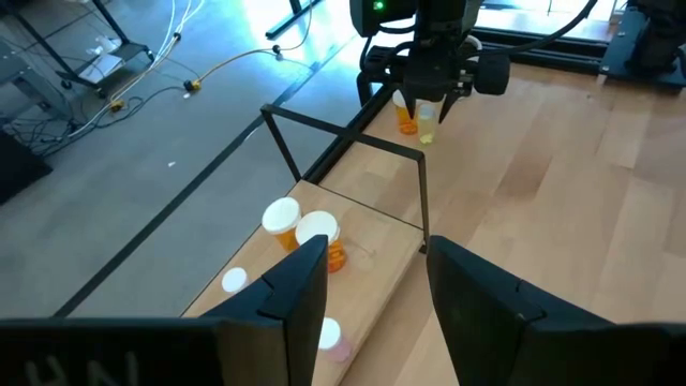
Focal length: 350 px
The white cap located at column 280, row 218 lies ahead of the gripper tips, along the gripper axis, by 250 millimetres.
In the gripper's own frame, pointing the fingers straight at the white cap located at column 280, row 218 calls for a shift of 82 millimetres left and 95 millimetres down.
